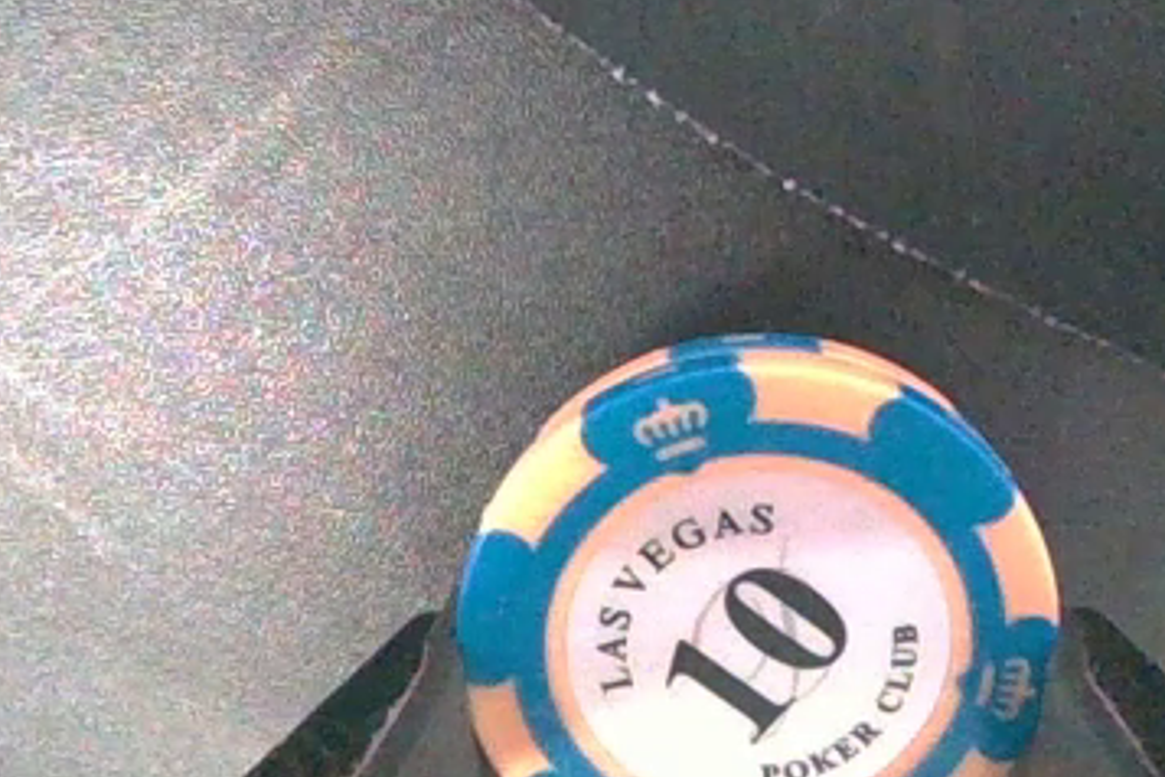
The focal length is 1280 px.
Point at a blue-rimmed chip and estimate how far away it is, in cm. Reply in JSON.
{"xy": [755, 618], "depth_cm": 8.5}
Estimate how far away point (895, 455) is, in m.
0.082
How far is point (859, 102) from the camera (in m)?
0.094
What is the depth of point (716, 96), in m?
0.094
